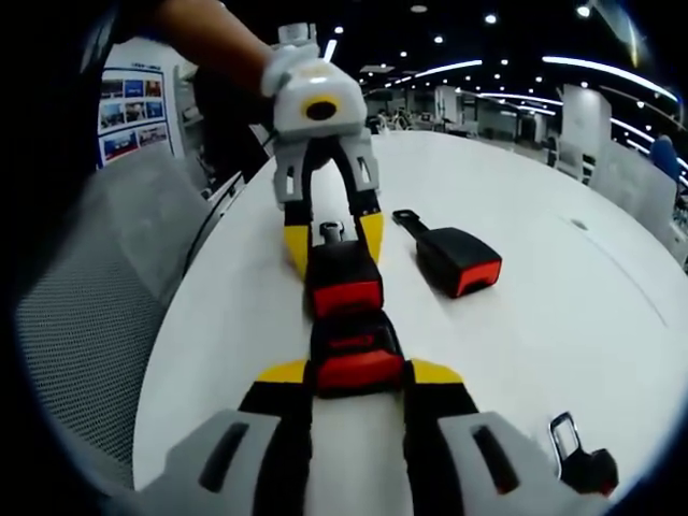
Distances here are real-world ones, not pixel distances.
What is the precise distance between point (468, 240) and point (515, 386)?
0.401 feet

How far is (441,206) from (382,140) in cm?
82.4

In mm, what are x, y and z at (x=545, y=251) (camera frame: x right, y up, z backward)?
(233, 13, -197)

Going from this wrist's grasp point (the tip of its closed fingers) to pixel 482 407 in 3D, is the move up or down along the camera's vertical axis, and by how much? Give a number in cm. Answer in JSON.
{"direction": "down", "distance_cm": 2.0}

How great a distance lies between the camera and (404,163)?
52.8cm

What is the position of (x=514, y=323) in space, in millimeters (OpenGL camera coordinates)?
(122, -46, -133)

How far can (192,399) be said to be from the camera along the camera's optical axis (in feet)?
0.340

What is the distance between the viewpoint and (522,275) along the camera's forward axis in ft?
0.563

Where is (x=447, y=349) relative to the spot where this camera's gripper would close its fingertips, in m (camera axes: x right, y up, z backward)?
(0.058, 0.006, -0.002)

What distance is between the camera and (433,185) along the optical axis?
1.247ft

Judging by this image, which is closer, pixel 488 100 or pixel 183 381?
pixel 183 381

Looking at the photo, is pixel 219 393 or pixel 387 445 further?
pixel 219 393

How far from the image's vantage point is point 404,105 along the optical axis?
16.211 ft

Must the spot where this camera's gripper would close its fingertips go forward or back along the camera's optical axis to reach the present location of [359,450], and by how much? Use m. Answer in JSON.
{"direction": "back", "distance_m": 0.041}

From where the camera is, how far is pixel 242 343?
14.4 cm

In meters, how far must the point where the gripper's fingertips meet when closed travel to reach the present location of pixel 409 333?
0.041

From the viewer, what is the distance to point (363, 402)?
108 millimetres

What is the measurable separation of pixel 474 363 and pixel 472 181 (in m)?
0.408

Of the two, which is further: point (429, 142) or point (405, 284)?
point (429, 142)

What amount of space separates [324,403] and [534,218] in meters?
0.368

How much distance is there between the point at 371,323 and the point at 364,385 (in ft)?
0.117

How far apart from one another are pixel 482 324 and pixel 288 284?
16.1cm

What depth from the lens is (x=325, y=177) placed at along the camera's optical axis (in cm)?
46.6

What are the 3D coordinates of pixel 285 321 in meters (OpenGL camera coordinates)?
(-0.049, -0.045, -0.160)

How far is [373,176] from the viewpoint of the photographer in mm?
189

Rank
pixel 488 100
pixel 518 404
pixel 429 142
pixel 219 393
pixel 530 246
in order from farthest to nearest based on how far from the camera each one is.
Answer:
pixel 488 100 → pixel 429 142 → pixel 530 246 → pixel 219 393 → pixel 518 404

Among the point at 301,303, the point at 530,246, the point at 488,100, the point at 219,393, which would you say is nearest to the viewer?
the point at 219,393
